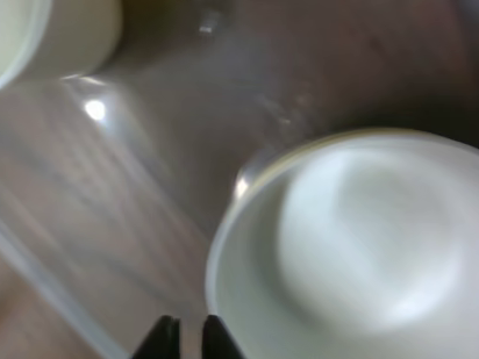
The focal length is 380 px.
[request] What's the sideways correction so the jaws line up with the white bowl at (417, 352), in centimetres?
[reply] right: 11.2
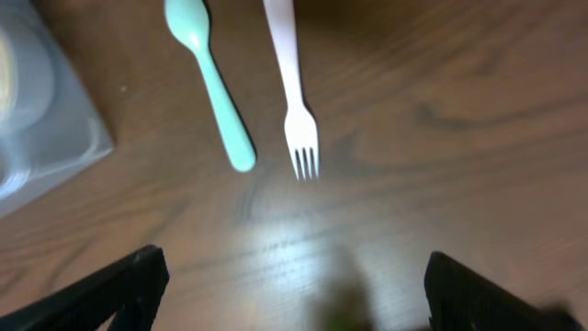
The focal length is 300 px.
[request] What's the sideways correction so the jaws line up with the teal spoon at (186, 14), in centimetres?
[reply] left: 8.2
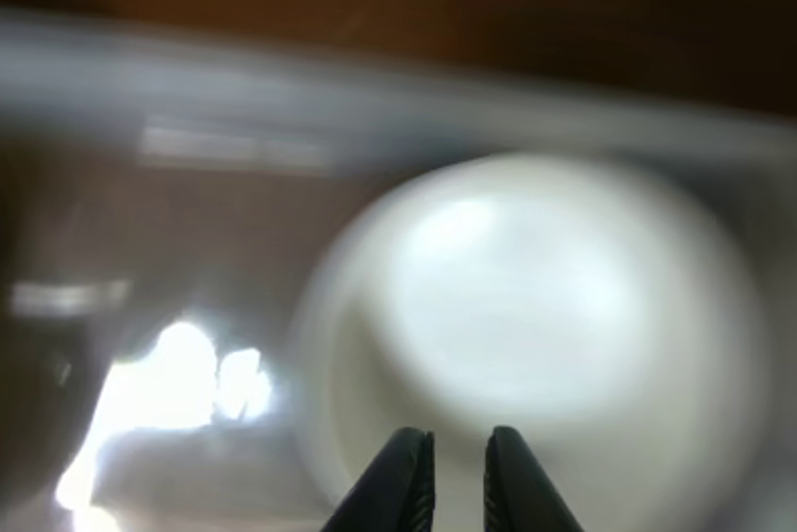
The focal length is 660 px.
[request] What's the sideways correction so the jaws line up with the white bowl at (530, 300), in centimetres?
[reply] right: 2.5
